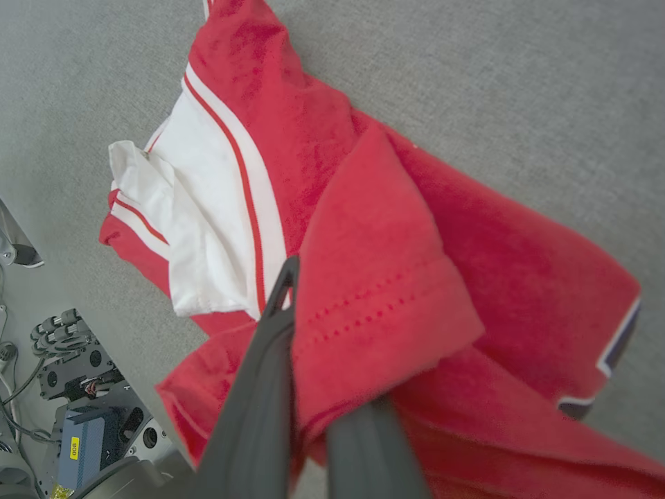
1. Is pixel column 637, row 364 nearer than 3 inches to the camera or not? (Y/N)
N
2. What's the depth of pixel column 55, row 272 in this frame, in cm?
~26.7 centimeters
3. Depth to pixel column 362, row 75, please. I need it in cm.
~18.9 centimeters
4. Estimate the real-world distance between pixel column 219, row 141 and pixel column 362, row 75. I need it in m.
~0.088 meters
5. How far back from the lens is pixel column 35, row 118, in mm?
~287 millimeters
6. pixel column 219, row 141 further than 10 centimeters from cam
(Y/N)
Y
